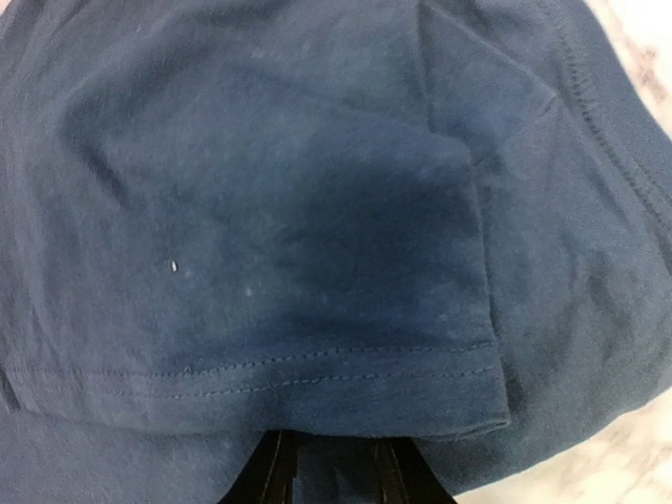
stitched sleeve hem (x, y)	(315, 368)
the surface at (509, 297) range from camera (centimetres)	9.2
